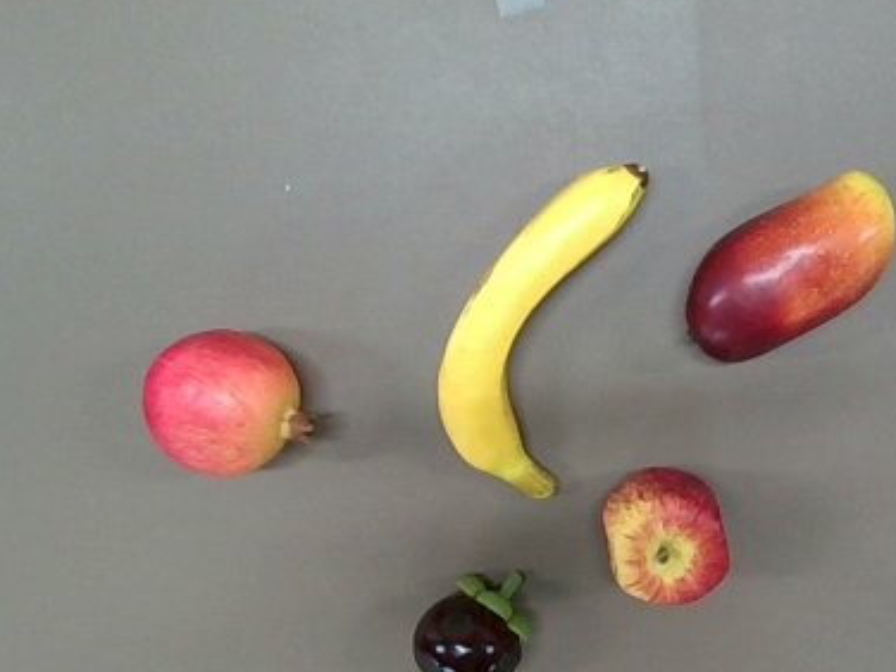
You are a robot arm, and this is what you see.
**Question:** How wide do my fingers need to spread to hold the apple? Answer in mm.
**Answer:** about 61 millimetres

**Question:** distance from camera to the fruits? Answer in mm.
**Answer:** about 509 millimetres

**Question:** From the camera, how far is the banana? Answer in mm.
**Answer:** about 481 millimetres

